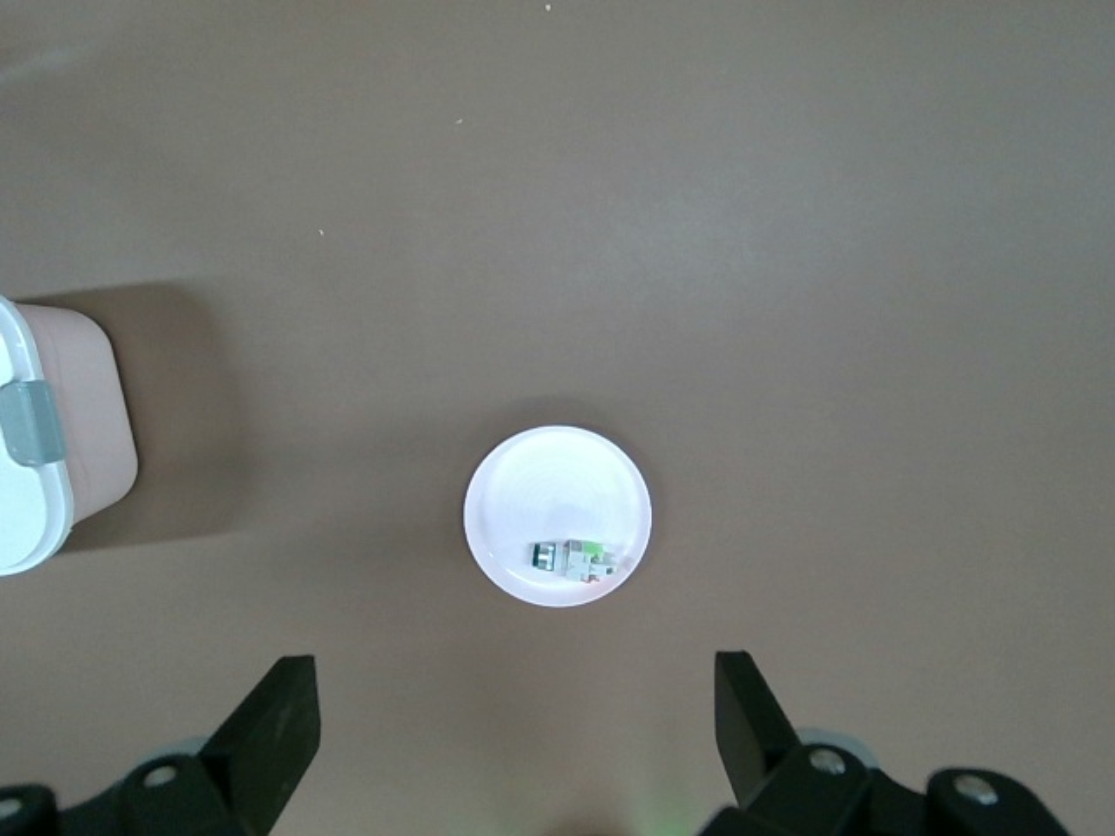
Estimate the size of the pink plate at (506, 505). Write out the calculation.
Physical span: about 18.6 cm
Edges: (464, 516), (652, 516)
Apparent span = 652 - 464 = 188 px
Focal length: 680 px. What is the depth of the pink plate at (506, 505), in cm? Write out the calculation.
Distance from the camera = focal length * physical span / apparent span = 680 * 18.6 / 188 = 67.3 cm
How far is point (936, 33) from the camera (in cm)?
60.5
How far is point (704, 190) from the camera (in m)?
0.63
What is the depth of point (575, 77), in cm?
61.6
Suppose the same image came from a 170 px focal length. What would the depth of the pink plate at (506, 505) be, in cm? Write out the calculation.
Distance from the camera = focal length * physical span / apparent span = 170 * 18.6 / 188 = 16.8 cm
